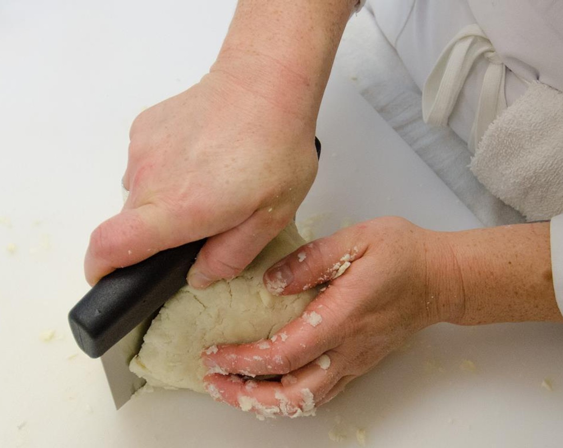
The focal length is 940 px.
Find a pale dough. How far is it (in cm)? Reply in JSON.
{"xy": [217, 320], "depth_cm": 53.4}
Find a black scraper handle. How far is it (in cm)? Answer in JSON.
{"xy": [131, 296], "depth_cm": 47.0}
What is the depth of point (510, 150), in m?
0.599
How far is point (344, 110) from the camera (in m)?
0.686
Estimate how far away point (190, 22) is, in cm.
72.8
